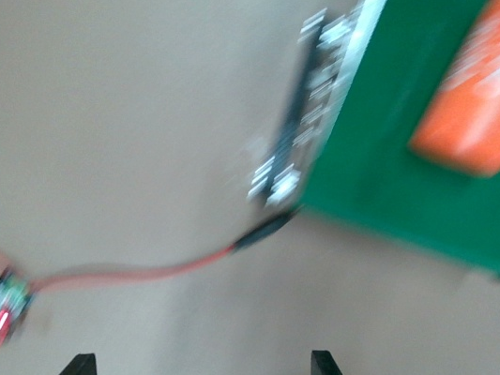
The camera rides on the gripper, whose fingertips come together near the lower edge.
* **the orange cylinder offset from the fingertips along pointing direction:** 4.2 cm
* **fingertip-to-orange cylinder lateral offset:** 14.2 cm to the right
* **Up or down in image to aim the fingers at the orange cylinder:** up
